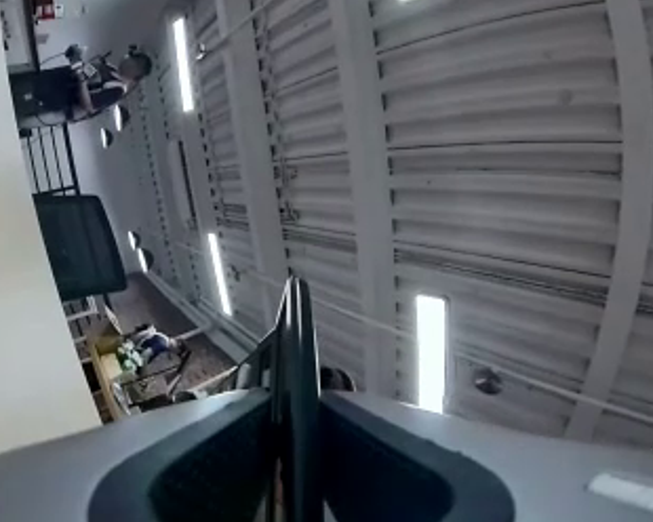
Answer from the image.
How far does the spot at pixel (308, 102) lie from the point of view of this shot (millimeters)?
About 2922 mm.
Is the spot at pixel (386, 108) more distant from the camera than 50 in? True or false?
True.
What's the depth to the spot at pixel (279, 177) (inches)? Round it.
About 143 in.
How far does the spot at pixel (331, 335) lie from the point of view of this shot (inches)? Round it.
About 151 in.
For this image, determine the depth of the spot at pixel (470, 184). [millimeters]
About 2114 mm.
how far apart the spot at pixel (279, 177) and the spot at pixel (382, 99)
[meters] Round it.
About 1.66 m.
